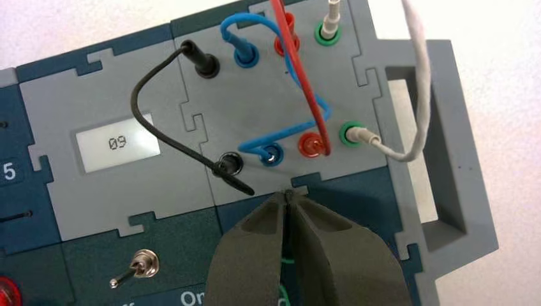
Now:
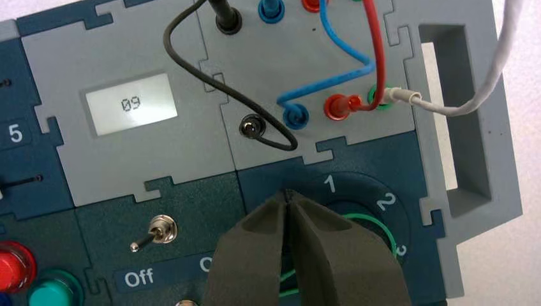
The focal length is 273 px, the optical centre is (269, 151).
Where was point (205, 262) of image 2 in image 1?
[186, 296]
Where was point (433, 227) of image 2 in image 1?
[410, 261]
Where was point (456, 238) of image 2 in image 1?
[434, 272]
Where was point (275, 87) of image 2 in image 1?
[252, 126]
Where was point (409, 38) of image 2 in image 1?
[376, 79]
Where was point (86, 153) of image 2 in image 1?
[74, 189]
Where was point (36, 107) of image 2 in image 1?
[29, 146]
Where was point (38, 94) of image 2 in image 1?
[32, 135]
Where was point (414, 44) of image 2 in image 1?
[381, 84]
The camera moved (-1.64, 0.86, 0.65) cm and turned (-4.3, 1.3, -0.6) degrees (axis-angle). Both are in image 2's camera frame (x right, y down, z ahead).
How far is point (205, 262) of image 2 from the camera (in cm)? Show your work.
Same point in image 1: (186, 296)
Lens distortion: small
With the camera's turn undone = (186, 296) rotated by (4.3, -1.3, 0.6) degrees = (181, 271)
Disparity in x = 181 − 205 = -24 px
Pixels from centre = 181 − 269 = -88 px
Depth = (focal length × move right − pixels from centre × move ahead) / disparity = (273 × (-1.64) − (-88) × 0.65) / (-24) = (-447.72 − (-57.2)) / (-24) = -390.52 / (-24) = 16.3 cm
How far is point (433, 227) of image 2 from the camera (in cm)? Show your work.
Same point in image 1: (410, 261)
Lens distortion: small
With the camera's turn undone = (410, 261) rotated by (4.3, -1.3, 0.6) degrees = (398, 238)
Disparity in x = 398 − 433 = -35 px
Pixels from centre = 398 − 269 = 129 px
Depth = (focal length × move right − pixels from centre × move ahead) / disparity = (273 × (-1.64) − 129 × 0.65) / (-35) = (-447.72 − 83.85) / (-35) = -531.57 / (-35) = 15.2 cm
